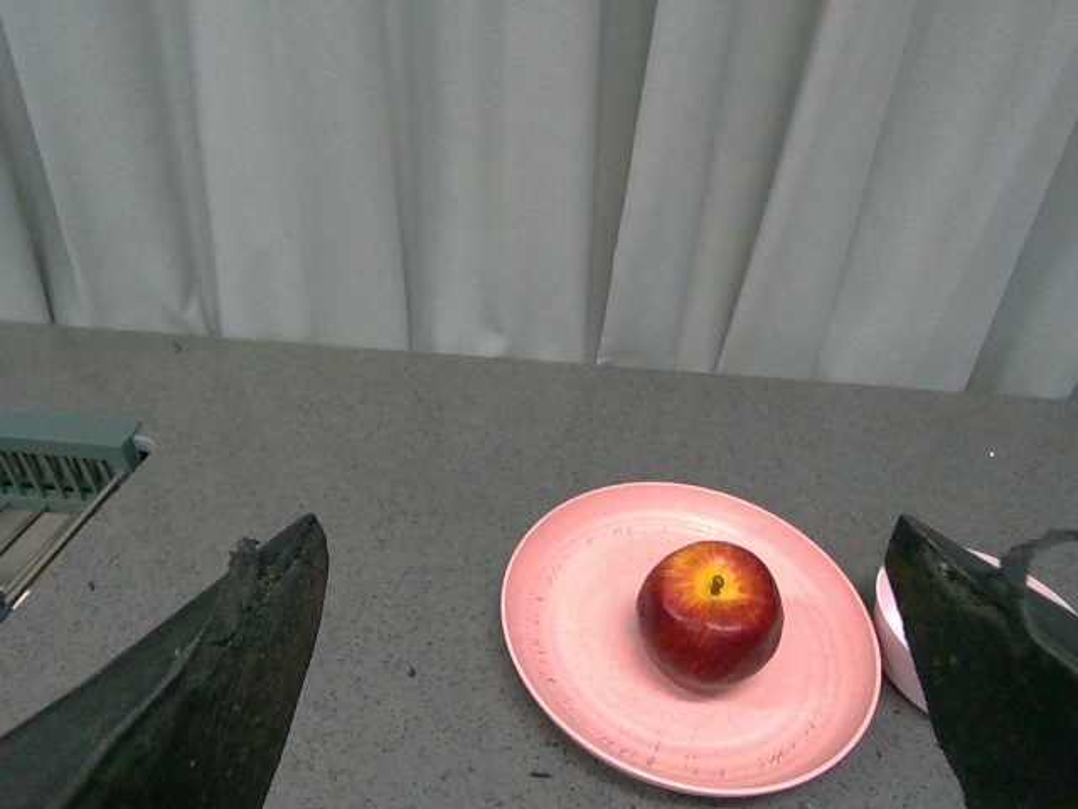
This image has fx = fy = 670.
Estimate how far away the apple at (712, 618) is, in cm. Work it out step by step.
Physical span ≈ 7.6 cm
Edge pixels: (677, 549), (743, 680)
Apparent span = √((743 - 677)² + (680 - 549)²) = 147 px
Depth = focal length · physical span / apparent span = 670 · 7.6 / 147 = 34.6 cm
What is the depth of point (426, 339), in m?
0.728
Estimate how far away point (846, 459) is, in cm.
60.2
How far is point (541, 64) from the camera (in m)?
0.562
